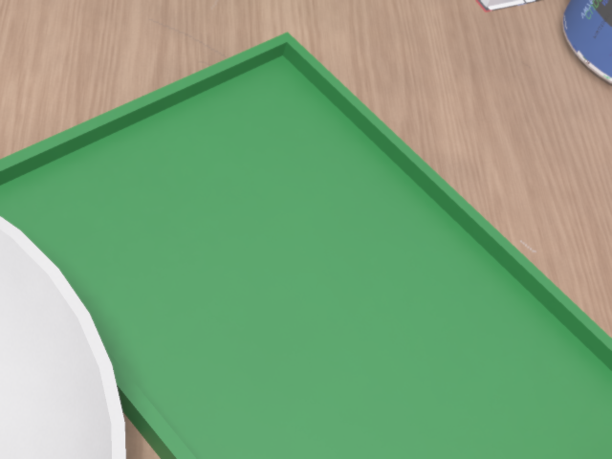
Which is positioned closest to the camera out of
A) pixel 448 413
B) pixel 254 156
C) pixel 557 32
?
pixel 448 413

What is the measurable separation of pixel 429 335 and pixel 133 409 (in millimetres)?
99

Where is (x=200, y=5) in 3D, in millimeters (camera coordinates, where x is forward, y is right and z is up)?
(368, -42, 89)

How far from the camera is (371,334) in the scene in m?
0.29

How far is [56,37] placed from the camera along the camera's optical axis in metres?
0.34

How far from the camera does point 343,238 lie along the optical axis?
12.29 inches

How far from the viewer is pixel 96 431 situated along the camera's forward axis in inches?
8.39

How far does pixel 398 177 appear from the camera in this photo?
1.099 feet

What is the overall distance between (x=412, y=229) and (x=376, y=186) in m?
0.02

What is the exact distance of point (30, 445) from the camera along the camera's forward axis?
22.8 cm

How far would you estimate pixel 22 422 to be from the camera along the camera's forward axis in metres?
0.23

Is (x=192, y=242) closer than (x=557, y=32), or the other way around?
(x=192, y=242)

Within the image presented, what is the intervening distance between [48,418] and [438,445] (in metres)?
0.11

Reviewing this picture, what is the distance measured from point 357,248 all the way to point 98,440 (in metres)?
0.13

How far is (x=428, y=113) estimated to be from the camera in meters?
0.36

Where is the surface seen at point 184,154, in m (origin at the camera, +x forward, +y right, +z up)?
(0.317, -0.042, 0.026)

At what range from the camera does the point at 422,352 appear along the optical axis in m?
0.29

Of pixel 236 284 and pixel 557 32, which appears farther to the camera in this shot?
pixel 557 32

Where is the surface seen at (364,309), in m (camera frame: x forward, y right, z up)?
(0.297, 0.019, -0.026)

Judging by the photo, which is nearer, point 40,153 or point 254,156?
point 40,153

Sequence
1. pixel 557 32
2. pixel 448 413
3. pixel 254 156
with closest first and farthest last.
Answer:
pixel 448 413 → pixel 254 156 → pixel 557 32

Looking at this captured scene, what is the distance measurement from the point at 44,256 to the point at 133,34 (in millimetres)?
144

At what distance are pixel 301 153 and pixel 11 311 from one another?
129 millimetres
